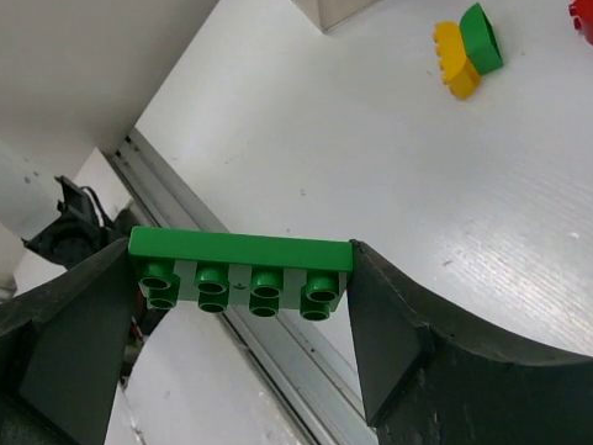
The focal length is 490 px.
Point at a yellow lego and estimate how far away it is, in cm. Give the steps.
Location: (461, 77)
Opposite edges: (437, 23), (469, 95)
Size in pixels = sqrt((469 - 437)^2 + (95 - 23)^2) = 79 px
Real size: about 6.8 cm
Distance from the camera = focal length * real size / size in pixels = 490 * 6.8 / 79 = 42.2 cm
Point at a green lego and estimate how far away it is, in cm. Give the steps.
Location: (217, 270)
Opposite edges: (134, 266), (346, 282)
Size in pixels = sqrt((346 - 134)^2 + (282 - 266)^2) = 213 px
Real size: about 6.0 cm
Distance from the camera = focal length * real size / size in pixels = 490 * 6.0 / 213 = 13.8 cm
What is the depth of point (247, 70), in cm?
62.8
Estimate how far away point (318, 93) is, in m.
0.522
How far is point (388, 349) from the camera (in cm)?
9.7
